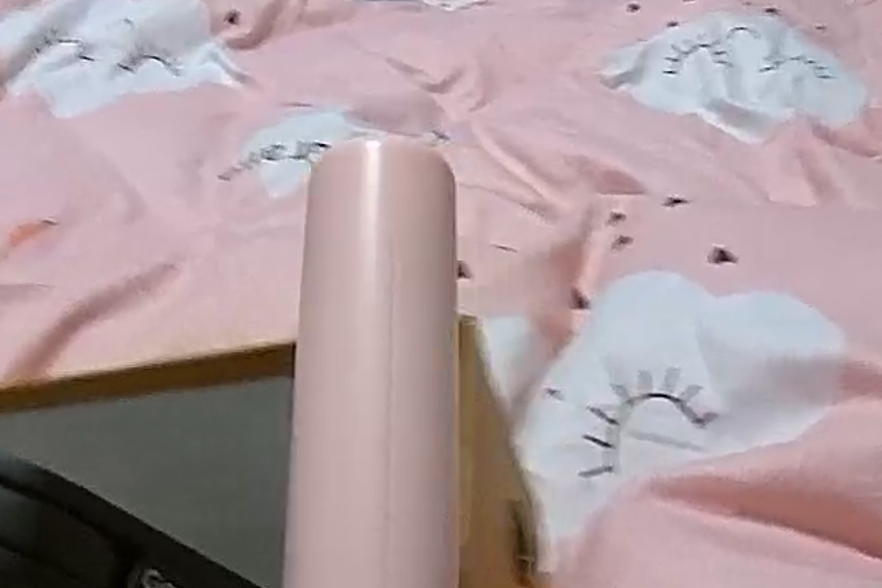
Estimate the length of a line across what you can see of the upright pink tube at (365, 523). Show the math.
Actual span ~ 2.4 cm
Opposite edges: (285, 523), (458, 524)
Apparent span = sqrt((458 - 285)**2 + (524 - 523)**2) = 173 px
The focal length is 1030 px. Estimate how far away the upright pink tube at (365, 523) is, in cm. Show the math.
Distance from the camera = focal length * actual span / apparent span = 1030 * 2.4 / 173 = 14.3 cm
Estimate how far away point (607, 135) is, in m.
0.688
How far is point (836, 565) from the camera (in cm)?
30.5
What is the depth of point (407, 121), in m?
0.740
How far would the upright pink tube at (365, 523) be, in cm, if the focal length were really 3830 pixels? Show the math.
Distance from the camera = focal length * actual span / apparent span = 3830 * 2.4 / 173 = 53.1 cm
